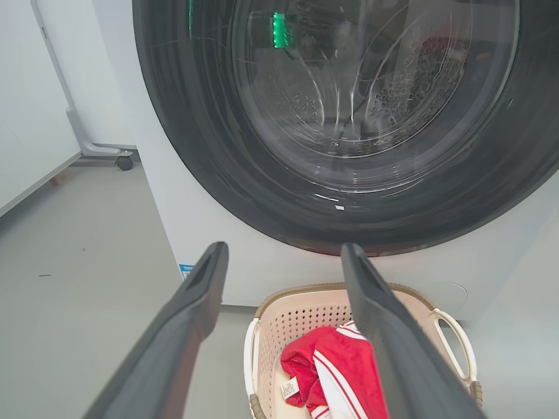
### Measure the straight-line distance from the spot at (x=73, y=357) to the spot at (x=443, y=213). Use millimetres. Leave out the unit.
662

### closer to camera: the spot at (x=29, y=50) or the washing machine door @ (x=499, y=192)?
washing machine door @ (x=499, y=192)

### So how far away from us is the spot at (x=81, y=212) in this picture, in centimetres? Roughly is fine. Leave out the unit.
90

